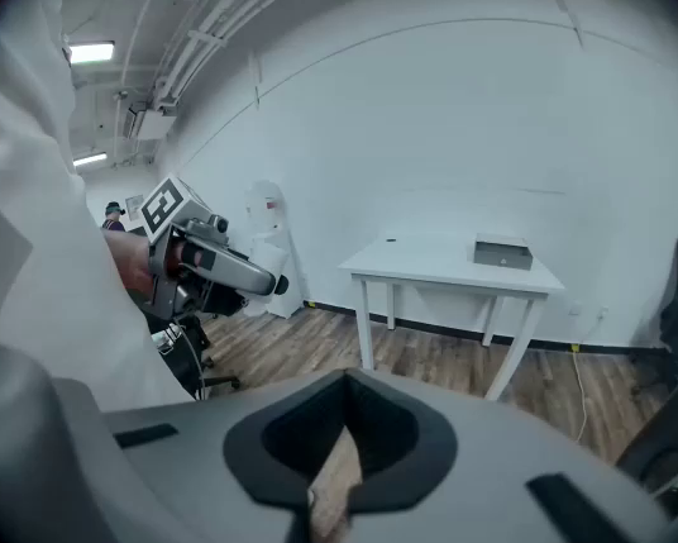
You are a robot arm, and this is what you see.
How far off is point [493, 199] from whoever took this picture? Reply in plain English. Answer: 0.761 meters.
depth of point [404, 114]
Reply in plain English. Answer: Estimated at 0.793 meters.
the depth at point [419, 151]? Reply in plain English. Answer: 0.843 meters.
